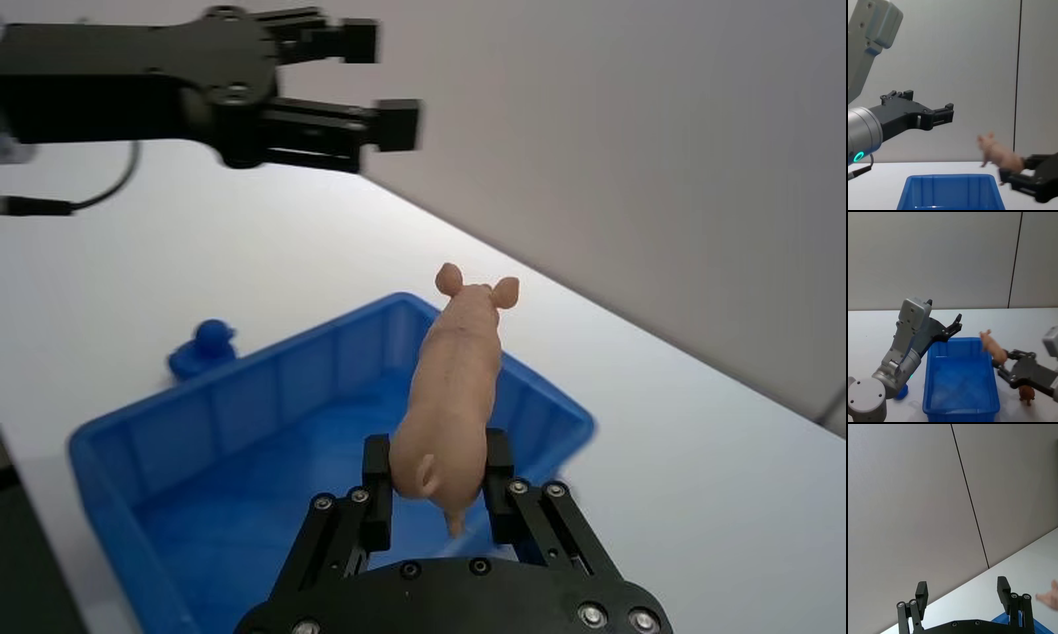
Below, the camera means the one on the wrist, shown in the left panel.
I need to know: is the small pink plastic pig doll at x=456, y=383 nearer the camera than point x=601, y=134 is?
Yes
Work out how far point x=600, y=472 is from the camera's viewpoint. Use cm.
Its depth is about 37.6 cm.
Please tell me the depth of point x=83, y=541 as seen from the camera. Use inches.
Maybe 11.5 in.
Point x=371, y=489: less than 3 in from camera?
No
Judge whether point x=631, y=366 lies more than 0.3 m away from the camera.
Yes
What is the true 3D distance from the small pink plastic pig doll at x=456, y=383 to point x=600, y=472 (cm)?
I'd say 25.6 cm.
